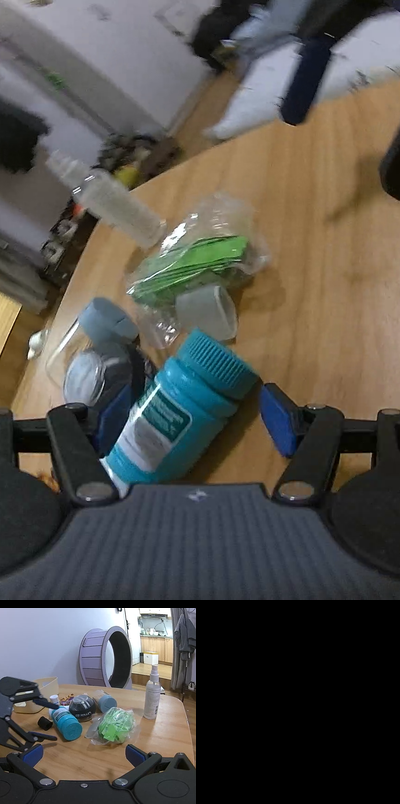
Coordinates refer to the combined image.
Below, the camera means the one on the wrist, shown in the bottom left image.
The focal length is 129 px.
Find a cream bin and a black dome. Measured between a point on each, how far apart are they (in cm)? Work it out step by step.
Cream bin: at (48, 686), depth ≈ 43.5 cm
Black dome: at (82, 707), depth ≈ 31.0 cm
Offset across the image ≈ 14.8 cm
Depth offset = 43.5 − 31.0 = 12.5 cm
Distance = √(offset across the image² + depth offset²) = √(14.8² + 12.5²) = 19.4 cm
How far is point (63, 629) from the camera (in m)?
1.055
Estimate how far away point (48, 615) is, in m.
0.878
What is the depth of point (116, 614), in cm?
165.3
